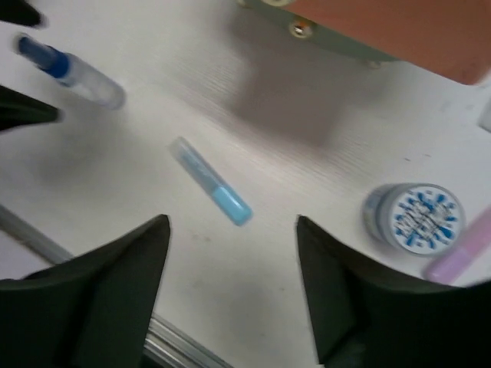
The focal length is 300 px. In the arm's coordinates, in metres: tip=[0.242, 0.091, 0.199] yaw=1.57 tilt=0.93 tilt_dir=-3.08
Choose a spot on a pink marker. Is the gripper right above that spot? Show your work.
Pink marker: pixel (460, 249)
Spot straight below the gripper: (255, 209)
Offset right in the picture ≈ 0.213 m
Offset up in the picture ≈ -0.040 m
Picture right, in the arm's axes = (cos(yaw), sin(yaw)) = (cos(1.57), sin(1.57)) = (0.001, 1.000)
Picture up, in the arm's axes = (-sin(yaw), cos(yaw)) = (-1.000, 0.001)
Move = offset right × picture right + offset up × picture up = 0.213 × (0.001, 1.000) + (-0.040) × (-1.000, 0.001) = (0.040, 0.213) m
New position = tip + move = (0.242, 0.091) + (0.040, 0.213) = (0.282, 0.304) m
Distance to move = √(0.040² + 0.213²) = 0.217 m
Lined up (within 0.02 m)? 0.217 ≥ 0.02, so no
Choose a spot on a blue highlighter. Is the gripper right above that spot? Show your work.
Blue highlighter: pixel (211, 182)
Spot straight below the gripper: (255, 209)
Offset right in the picture ≈ -0.048 m
Offset up in the picture ≈ 0.030 m
Picture right, in the arm's axes = (cos(yaw), sin(yaw)) = (cos(1.57), sin(1.57)) = (0.001, 1.000)
Picture up, in the arm's axes = (-sin(yaw), cos(yaw)) = (-1.000, 0.001)
Move = offset right × picture right + offset up × picture up = -0.048 × (0.001, 1.000) + 0.030 × (-1.000, 0.001) = (-0.030, -0.048) m
New position = tip + move = (0.242, 0.091) + (-0.030, -0.048) = (0.212, 0.043) m
Distance to move = √((-0.030)² + (-0.048)²) = 0.057 m
Lined up (within 0.02 m)? 0.057 ≥ 0.02, so no
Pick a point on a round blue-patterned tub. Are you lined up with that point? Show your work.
Round blue-patterned tub: pixel (414, 217)
Spot straight below the gripper: (255, 209)
Offset right in the picture ≈ 0.140 m
Offset up in the picture ≈ -0.004 m
Picture right, in the arm's axes = (cos(yaw), sin(yaw)) = (cos(1.57), sin(1.57)) = (0.001, 1.000)
Picture up, in the arm's axes = (-sin(yaw), cos(yaw)) = (-1.000, 0.001)
Move = offset right × picture right + offset up × picture up = 0.140 × (0.001, 1.000) + (-0.004) × (-1.000, 0.001) = (0.004, 0.140) m
New position = tip + move = (0.242, 0.091) + (0.004, 0.140) = (0.246, 0.231) m
Distance to move = √(0.004² + 0.140²) = 0.140 m
Lined up (within 0.02 m)? 0.140 ≥ 0.02, so no
